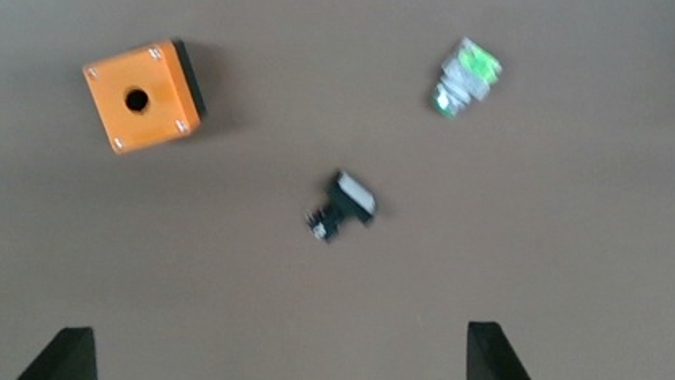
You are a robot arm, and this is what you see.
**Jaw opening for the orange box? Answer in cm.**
Approx. 9 cm

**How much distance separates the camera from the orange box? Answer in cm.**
Approx. 52 cm

